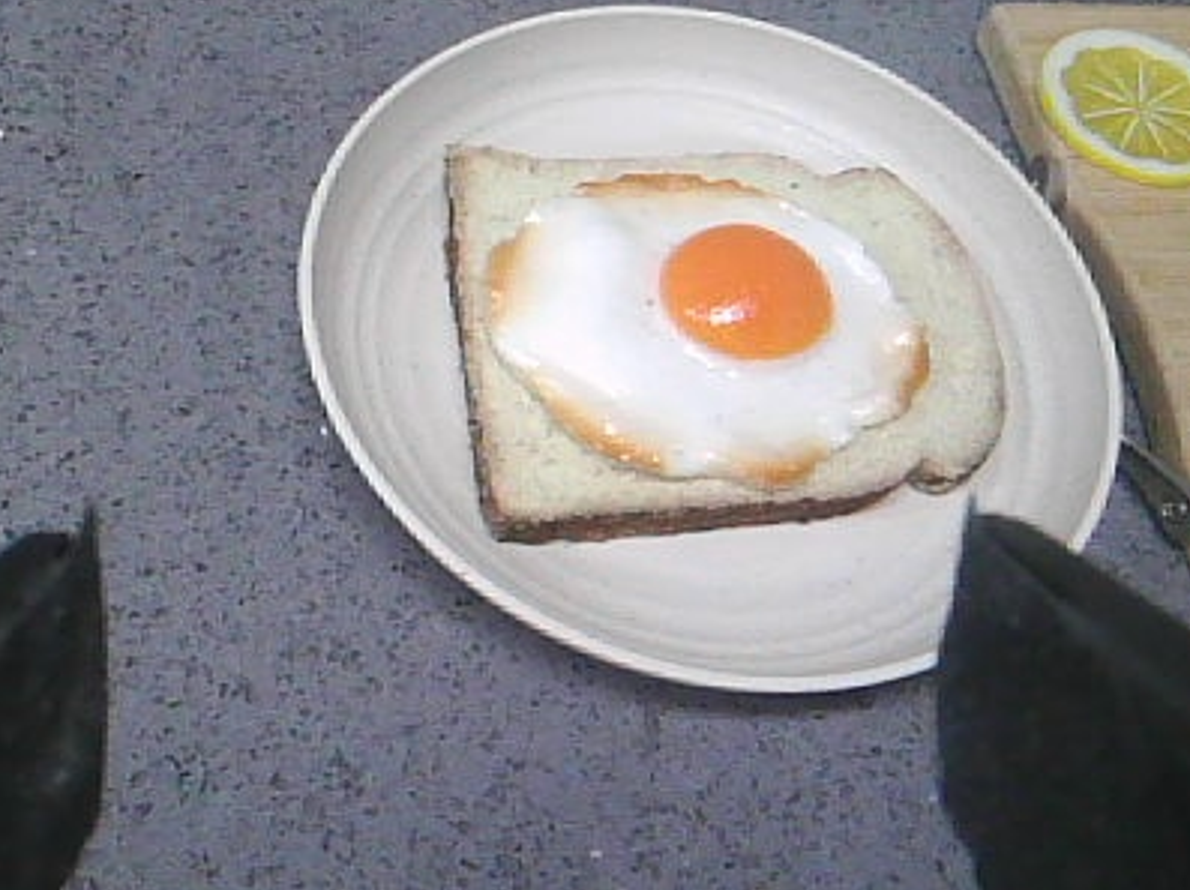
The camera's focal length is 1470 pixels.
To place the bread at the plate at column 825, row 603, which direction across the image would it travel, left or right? right
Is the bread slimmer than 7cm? no
